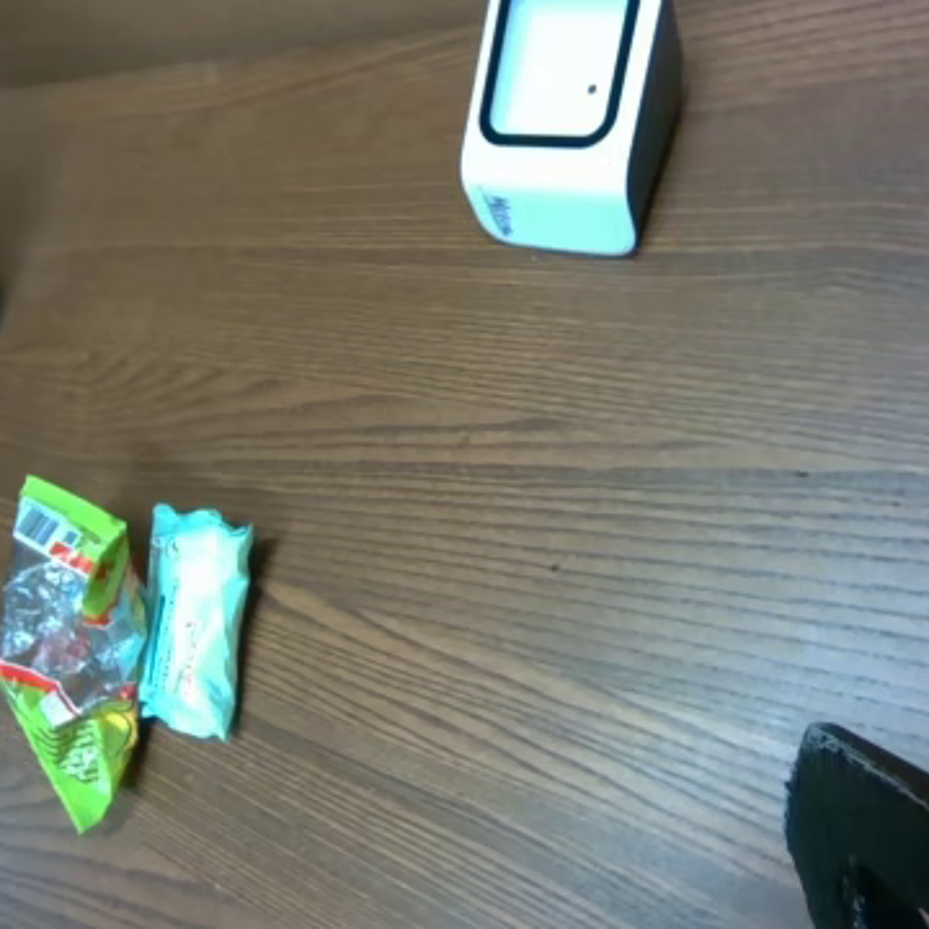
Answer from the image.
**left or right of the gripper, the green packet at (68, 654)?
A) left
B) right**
A

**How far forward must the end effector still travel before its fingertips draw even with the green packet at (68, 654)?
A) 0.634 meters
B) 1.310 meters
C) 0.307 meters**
C

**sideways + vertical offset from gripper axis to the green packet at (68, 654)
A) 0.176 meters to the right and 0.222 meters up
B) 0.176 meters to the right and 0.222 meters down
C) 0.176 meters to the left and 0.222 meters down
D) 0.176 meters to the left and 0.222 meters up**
C

